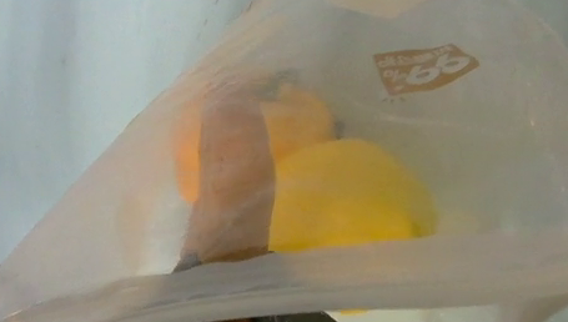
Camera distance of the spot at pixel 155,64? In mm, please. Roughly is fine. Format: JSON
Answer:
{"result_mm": 386}
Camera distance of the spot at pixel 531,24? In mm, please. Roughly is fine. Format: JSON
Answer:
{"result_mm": 231}
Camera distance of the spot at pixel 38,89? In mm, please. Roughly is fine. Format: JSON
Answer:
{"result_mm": 497}
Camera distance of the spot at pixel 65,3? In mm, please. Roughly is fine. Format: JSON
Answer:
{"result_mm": 459}
